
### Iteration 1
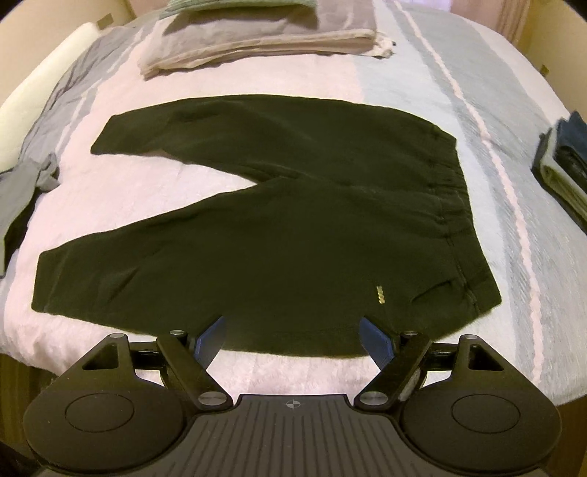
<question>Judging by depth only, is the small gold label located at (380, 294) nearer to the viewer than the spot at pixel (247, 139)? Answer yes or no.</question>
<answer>yes</answer>
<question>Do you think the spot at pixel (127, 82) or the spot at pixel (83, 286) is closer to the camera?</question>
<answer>the spot at pixel (83, 286)</answer>
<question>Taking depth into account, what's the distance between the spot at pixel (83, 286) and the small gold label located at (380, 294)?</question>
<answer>51.8 centimetres</answer>

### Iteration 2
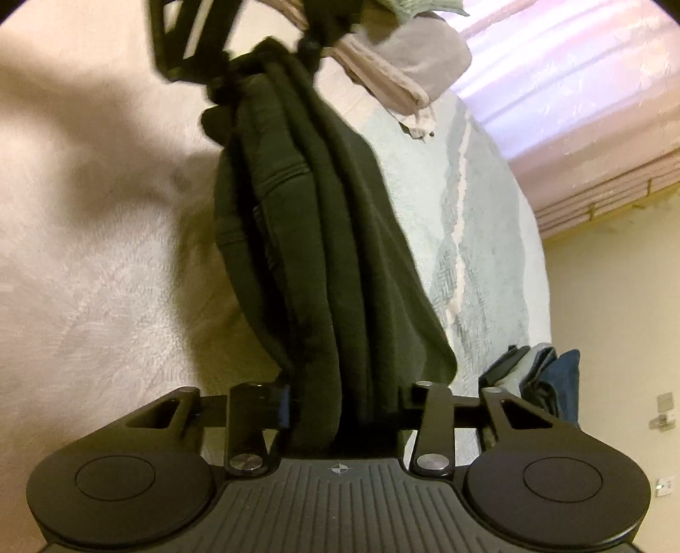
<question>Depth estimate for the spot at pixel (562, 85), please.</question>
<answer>101.8 centimetres</answer>
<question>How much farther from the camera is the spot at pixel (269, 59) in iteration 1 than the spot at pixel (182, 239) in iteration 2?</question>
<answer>40.1 centimetres</answer>
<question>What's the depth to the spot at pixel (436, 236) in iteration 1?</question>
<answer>38.1 centimetres</answer>
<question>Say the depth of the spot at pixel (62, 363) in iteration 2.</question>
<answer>15.9 centimetres</answer>
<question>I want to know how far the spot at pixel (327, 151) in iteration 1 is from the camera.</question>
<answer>47.9 centimetres</answer>
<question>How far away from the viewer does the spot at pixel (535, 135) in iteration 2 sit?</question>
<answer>130.9 centimetres</answer>
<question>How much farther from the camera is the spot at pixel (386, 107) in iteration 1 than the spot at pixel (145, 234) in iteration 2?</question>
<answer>27.1 centimetres</answer>
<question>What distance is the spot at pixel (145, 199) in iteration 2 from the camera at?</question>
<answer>23.0 centimetres</answer>
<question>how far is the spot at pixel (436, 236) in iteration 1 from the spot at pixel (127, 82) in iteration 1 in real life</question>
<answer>101.5 centimetres</answer>
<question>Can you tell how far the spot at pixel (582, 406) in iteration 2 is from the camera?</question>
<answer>122.3 centimetres</answer>
